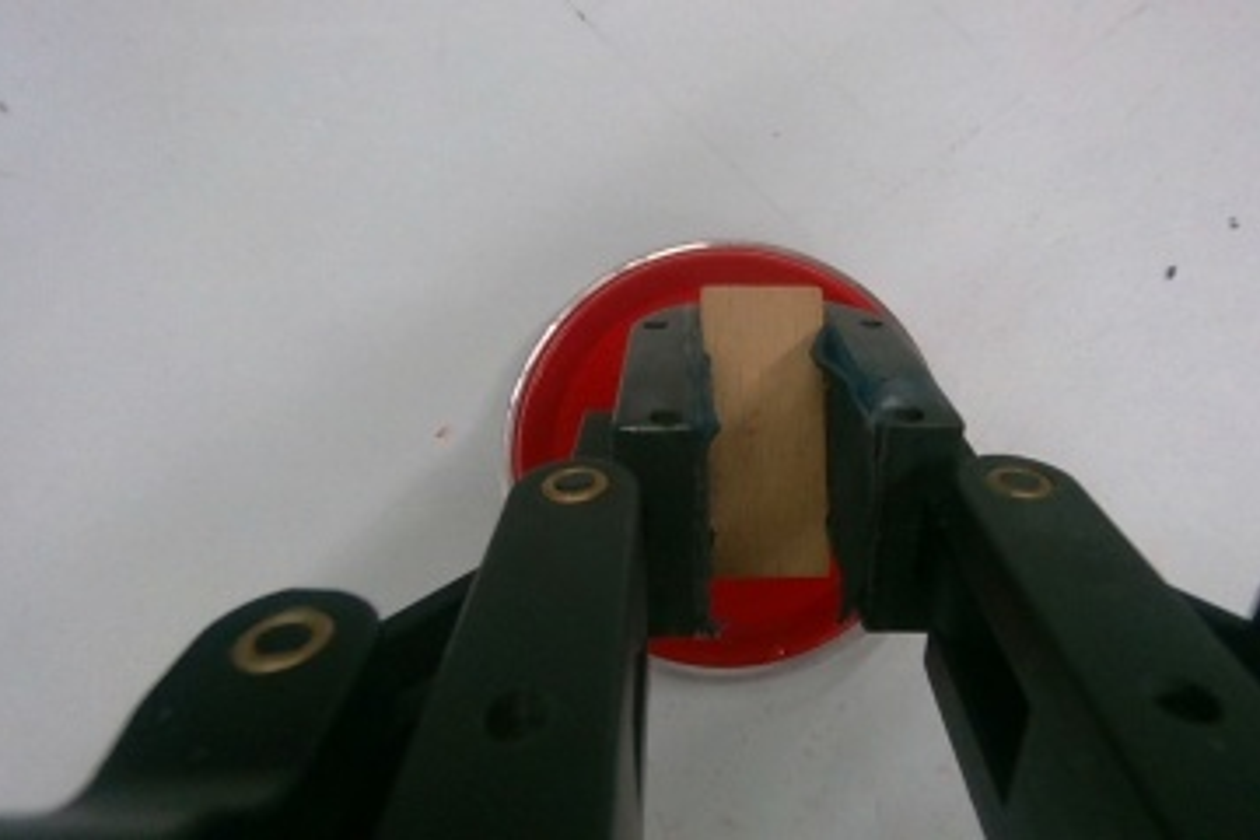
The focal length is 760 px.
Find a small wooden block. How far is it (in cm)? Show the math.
Pixel: (768, 428)
Edges: (762, 288), (767, 578)
Size in the image = √((767 − 762)² + (578 − 288)²) = 290 px
True size ≈ 4.0 cm
Depth = focal length × true size ÷ size in the image = 760 × 4.0 ÷ 290 = 10.5 cm
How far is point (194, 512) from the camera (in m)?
0.149
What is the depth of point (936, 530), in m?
0.085
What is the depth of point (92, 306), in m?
0.158
